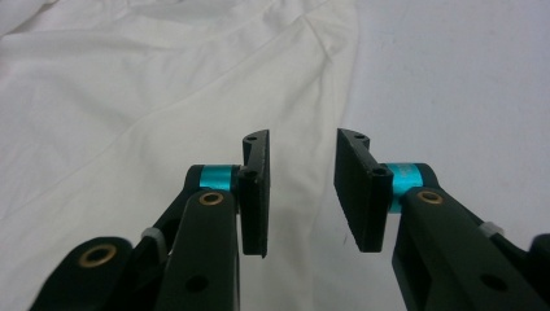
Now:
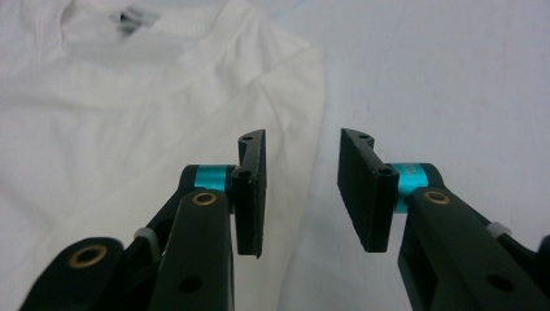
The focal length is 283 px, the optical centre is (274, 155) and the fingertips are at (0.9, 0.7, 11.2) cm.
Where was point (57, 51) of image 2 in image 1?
[125, 10]
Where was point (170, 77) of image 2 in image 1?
[224, 24]
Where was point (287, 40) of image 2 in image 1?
out of view
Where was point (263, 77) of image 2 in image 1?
[307, 14]
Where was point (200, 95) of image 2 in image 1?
[250, 36]
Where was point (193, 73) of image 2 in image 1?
[245, 19]
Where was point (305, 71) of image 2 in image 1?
[341, 11]
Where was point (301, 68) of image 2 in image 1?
[338, 8]
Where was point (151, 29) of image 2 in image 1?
out of view
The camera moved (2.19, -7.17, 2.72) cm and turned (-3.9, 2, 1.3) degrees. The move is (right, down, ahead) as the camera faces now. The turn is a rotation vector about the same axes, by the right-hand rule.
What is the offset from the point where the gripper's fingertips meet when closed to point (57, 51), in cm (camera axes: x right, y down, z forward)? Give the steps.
In image 1: (125, 10)
Lens distortion: small
Corrected for the turn = (125, 10) rotated by (3.9, -2, -1.3) degrees = (102, -15)
Disparity in y = -15 - 51 = -66 px
Pixels from centre = -15 - 155 = -170 px
Depth = (focal length * move down - pixels from centre * move ahead) / disparity = (283 * (-7.17) - (-170) * 2.72) / (-66) = (-2029.11 - (-462.4)) / (-66) = -1566.71 / (-66) = 23.7 cm
Right of the camera ~ -18.4 cm
Down from the camera ~ -8.9 cm
Offset = (right, down, depth) - fingertips = (-18.4, -8.9, 23.7) - (0.9, 0.7, 11.2) = (-19.3, -9.6, 12.5) cm
Would closing now pinch that exact spot? no
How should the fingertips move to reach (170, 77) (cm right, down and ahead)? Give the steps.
In image 1: (224, 24)
Lens distortion: small
Corrected for the turn = (224, 24) rotated by (3.9, -2, -1.3) degrees = (208, 0)
Disparity in y = 0 - 77 = -77 px
Pixels from centre = 0 - 155 = -155 px
Depth = (focal length * move down - pixels from centre * move ahead) / disparity = (283 * (-7.17) - (-155) * 2.72) / (-77) = (-2029.11 - (-421.6)) / (-77) = -1607.51 / (-77) = 20.9 cm
Right of the camera = (x - centre x) * depth / focal length = (170 - 274) * 20.9 / 283 = -7.7 cm
Down from the camera = (y - centre y) * depth / focal length = (77 - 155) * 20.9 / 283 = -5.8 cm
Offset = (right, down, depth) - fingertips = (-7.7, -5.8, 20.9) - (0.9, 0.7, 11.2) = (-8.6, -6.5, 9.7) cm
Would closing now pinch that exact spot? no
